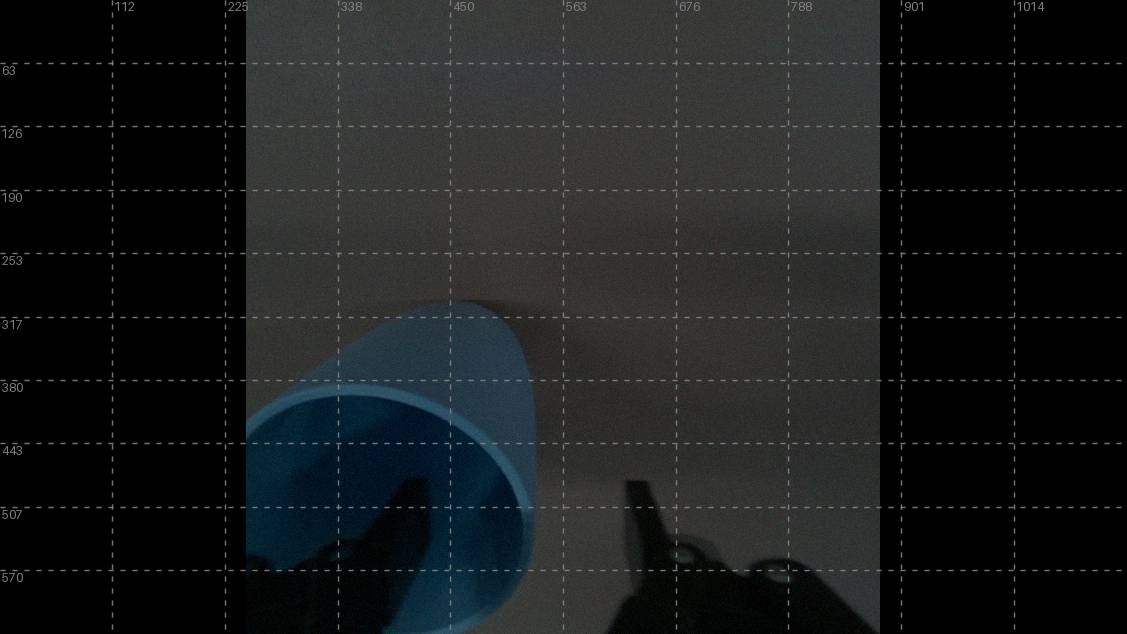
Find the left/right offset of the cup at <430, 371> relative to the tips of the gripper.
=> left: 0.024 m
